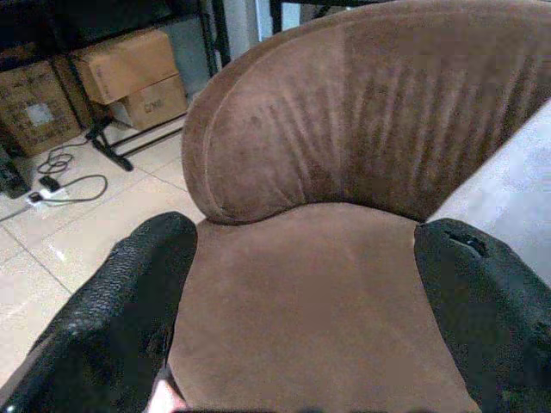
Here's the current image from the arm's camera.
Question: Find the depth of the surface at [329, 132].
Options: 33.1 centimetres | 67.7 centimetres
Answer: 67.7 centimetres

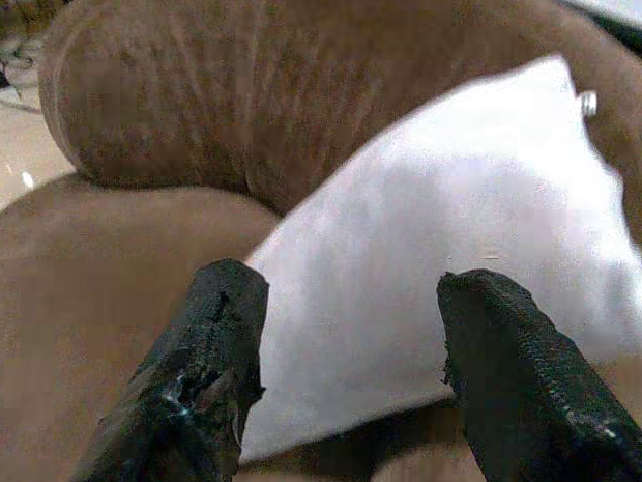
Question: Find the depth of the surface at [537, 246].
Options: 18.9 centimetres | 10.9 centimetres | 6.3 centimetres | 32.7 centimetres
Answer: 18.9 centimetres

